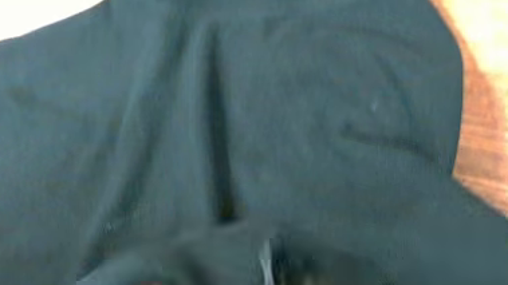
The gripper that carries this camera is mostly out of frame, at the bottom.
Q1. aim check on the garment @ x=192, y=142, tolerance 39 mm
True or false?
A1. False.

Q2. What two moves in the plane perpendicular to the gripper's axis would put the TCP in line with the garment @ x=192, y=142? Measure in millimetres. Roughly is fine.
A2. 32 to the left and 52 down

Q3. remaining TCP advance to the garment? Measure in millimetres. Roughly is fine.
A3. 157

